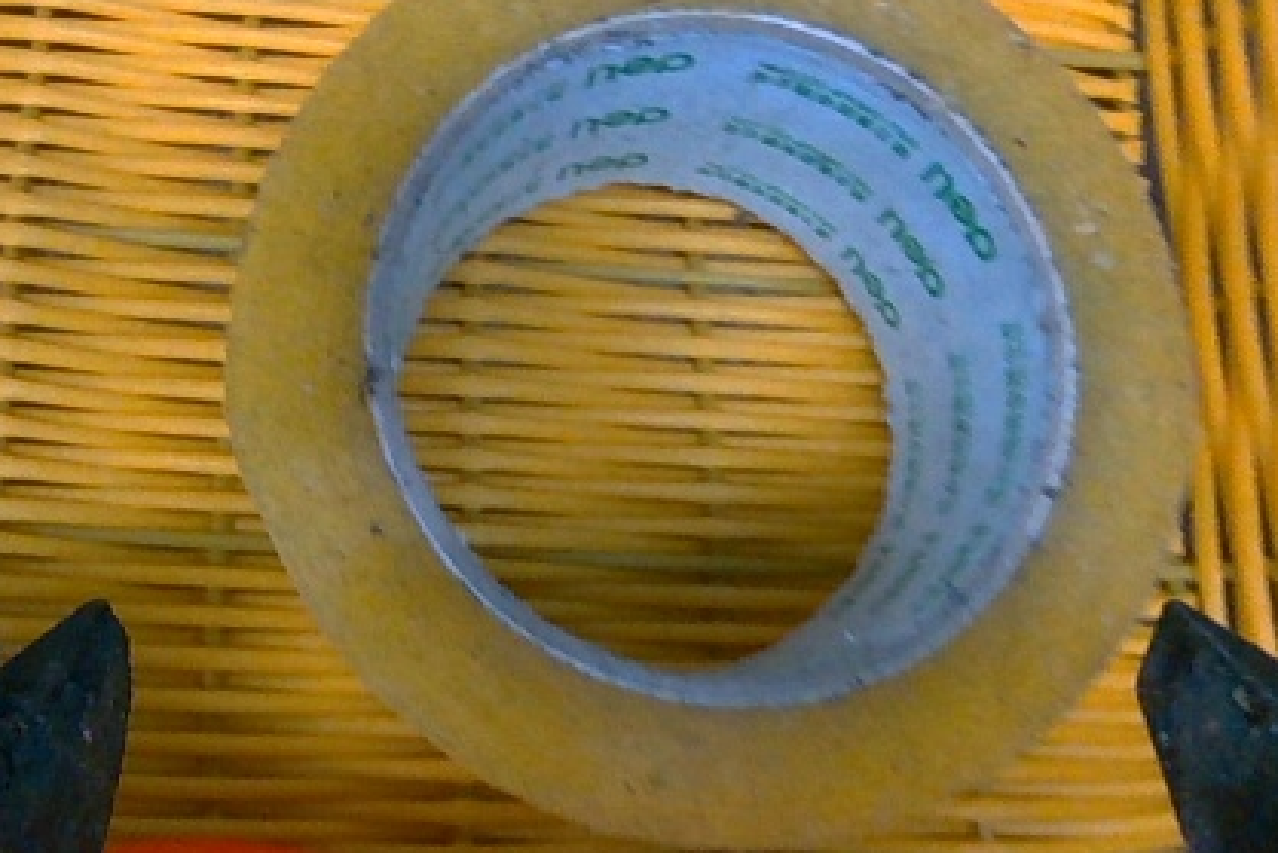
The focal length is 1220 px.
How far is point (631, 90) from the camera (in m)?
0.157
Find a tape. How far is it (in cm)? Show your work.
Location: (775, 62)
Edges: (369, 32), (1054, 718)
Span in pixels = sqrt((1054 - 369)^2 + (718 - 32)^2) = 969 px
Actual span: about 10.8 cm
Distance = focal length * actual span / span in pixels = 1220 * 10.8 / 969 = 13.6 cm
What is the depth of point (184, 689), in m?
0.169
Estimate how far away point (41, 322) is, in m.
0.178
